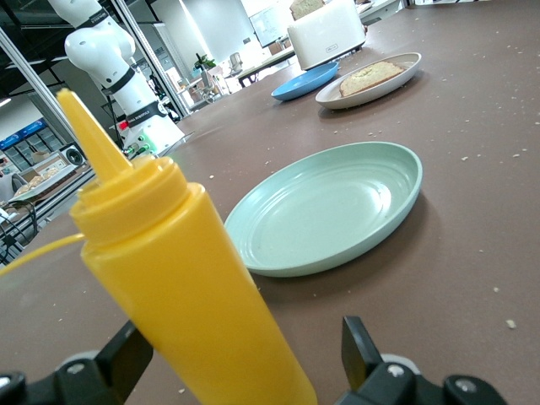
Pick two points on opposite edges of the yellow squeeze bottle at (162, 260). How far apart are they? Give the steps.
Real size ~ 3.9 cm
Edges: (108, 290), (223, 228)
Size in the image = sqrt((223 - 108)**2 + (290 - 228)**2) = 131 px
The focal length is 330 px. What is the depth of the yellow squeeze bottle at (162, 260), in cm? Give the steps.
Distance = focal length * real size / size in the image = 330 * 3.9 / 131 = 9.8 cm
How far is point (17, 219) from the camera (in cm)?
140.4
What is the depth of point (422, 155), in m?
0.338
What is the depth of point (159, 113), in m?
1.045
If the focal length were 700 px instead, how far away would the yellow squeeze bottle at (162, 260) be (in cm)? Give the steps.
Distance = focal length * real size / size in the image = 700 * 3.9 / 131 = 20.8 cm
